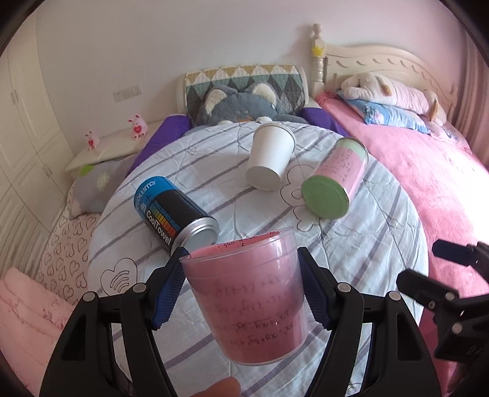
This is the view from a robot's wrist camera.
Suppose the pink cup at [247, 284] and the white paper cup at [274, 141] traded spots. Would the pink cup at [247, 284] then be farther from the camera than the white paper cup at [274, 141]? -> yes
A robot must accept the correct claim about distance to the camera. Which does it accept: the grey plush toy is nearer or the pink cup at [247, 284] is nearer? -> the pink cup is nearer
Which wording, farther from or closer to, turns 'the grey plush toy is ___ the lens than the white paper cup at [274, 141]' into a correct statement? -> farther from
